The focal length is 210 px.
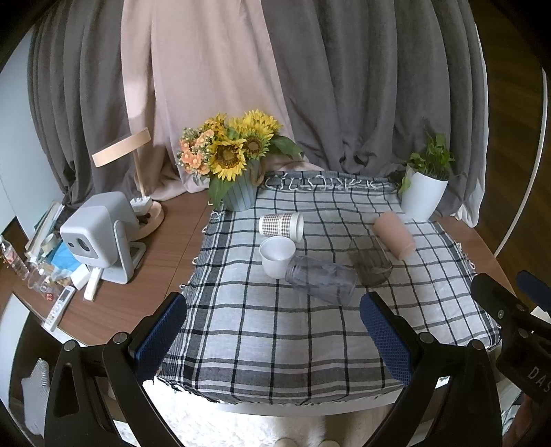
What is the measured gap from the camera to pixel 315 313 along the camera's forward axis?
0.349m

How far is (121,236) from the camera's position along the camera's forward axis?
1.217 feet

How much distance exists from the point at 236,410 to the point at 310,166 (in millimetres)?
706

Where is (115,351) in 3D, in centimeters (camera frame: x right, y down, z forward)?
(-5.9, 4.4, 5.4)

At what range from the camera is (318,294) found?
380 mm

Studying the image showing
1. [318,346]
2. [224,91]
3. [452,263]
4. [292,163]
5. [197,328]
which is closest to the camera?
[318,346]

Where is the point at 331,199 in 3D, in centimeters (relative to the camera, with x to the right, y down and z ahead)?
(17.8, -10.3, 62.5)

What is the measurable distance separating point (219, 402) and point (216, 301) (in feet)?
0.634

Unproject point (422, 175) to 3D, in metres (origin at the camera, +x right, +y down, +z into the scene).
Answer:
(0.394, -0.154, 0.443)

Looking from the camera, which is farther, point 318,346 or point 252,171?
point 252,171

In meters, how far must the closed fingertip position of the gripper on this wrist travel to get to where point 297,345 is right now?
0.231

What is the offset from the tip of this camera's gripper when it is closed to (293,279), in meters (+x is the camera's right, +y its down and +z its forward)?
(0.040, 0.054, 0.273)

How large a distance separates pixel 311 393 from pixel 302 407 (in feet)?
0.152

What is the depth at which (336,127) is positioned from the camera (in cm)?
54.5

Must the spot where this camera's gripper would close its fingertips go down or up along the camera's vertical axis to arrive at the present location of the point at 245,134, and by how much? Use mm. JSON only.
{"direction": "up", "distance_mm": 252}

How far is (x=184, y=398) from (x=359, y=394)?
29.2 cm

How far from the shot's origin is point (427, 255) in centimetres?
42.7

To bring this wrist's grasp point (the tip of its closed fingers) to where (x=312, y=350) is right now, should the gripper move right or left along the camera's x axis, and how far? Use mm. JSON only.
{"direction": "right", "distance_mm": 64}

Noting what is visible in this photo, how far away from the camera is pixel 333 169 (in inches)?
26.13

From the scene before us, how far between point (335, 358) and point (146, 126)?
0.799 metres

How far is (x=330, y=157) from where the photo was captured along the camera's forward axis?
0.630 m

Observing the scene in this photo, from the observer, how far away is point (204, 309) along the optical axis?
36.2cm

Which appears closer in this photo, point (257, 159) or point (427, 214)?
point (257, 159)

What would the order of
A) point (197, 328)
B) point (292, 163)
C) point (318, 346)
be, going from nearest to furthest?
point (318, 346), point (197, 328), point (292, 163)

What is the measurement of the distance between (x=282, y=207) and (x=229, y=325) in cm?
36.6

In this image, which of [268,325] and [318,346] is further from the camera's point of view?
[268,325]

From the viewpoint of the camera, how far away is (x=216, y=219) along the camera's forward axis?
574 mm
